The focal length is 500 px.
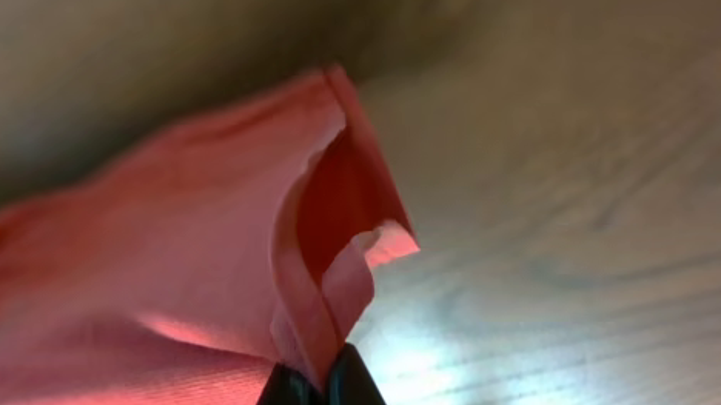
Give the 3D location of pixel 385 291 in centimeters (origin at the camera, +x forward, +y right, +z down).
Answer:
(39.6, 1.9, 7.0)

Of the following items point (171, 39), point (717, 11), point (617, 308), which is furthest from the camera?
point (171, 39)

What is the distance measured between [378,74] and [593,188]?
170 mm

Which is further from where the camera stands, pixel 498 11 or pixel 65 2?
pixel 65 2

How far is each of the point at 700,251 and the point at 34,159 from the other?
1.832 feet

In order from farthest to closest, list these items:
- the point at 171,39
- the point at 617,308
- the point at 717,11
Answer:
the point at 171,39
the point at 617,308
the point at 717,11

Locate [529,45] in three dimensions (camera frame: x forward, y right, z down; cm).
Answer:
(34.9, 11.3, -10.7)

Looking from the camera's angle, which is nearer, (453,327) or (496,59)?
(496,59)

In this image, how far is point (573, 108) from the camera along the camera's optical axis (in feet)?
1.14

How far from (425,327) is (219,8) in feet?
0.99

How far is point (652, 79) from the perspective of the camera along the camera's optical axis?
0.34 m

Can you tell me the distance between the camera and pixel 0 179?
47.7cm

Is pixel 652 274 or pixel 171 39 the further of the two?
pixel 171 39

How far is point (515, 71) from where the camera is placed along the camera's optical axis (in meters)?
0.35

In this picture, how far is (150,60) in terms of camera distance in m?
0.42

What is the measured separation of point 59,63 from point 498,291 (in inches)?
17.05

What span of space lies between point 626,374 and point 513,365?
0.241 feet

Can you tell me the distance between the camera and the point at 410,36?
366mm

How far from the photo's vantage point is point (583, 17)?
13.35 inches

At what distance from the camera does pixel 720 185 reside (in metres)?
0.33

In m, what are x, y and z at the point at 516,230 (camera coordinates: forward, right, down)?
(0.367, 0.110, 0.020)

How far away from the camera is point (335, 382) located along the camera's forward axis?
0.253 ft

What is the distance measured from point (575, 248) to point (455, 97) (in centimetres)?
13.4
